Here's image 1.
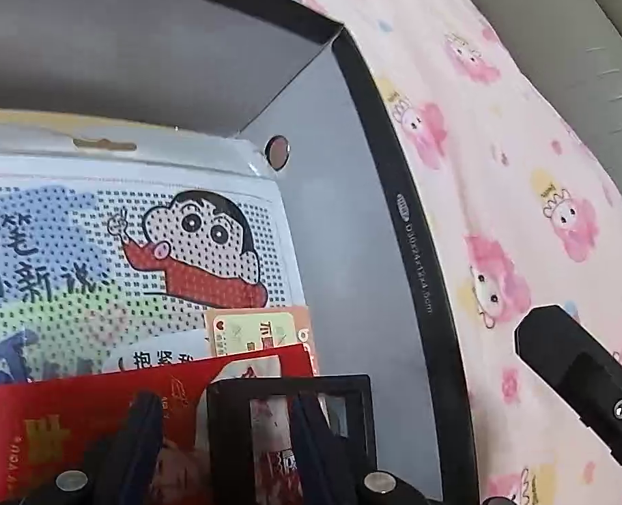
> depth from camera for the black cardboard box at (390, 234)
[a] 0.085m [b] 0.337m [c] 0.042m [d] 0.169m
d
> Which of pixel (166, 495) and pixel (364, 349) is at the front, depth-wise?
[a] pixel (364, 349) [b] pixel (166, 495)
b
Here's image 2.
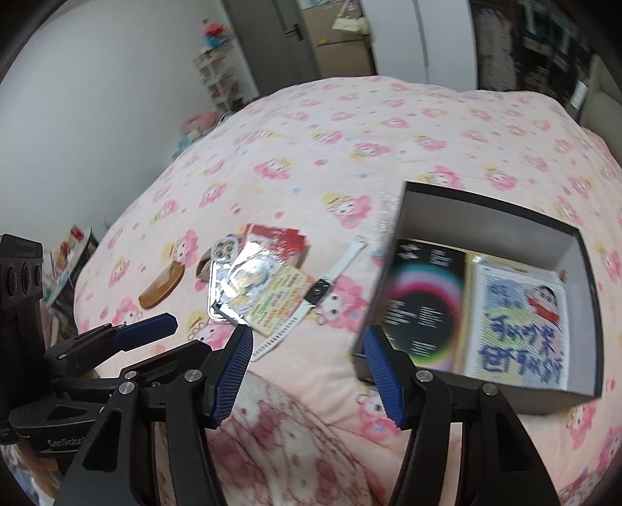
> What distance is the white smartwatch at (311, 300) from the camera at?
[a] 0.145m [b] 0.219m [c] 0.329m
c
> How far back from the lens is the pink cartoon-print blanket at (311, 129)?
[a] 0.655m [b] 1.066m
a
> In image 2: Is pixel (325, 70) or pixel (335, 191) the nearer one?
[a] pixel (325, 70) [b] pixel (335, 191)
b
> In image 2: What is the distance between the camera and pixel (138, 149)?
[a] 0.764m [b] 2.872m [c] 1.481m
c
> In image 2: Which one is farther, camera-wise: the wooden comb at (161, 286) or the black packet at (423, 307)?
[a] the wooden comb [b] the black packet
a
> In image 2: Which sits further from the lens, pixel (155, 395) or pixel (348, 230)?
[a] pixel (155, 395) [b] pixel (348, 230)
b
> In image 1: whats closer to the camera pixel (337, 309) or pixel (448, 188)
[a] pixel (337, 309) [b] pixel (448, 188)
a
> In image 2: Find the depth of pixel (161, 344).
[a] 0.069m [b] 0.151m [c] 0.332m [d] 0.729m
c
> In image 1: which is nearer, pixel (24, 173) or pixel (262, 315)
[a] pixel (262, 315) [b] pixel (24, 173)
b
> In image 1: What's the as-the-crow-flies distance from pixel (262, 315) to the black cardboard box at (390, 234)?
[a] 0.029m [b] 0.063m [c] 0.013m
b
